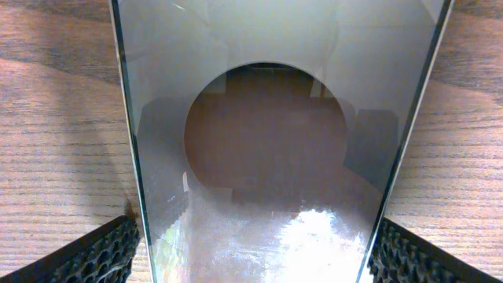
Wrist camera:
Input: distance gripper fingertips→the slim rectangular phone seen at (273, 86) (metres)? Format: JSON
Output: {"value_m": 0.056}
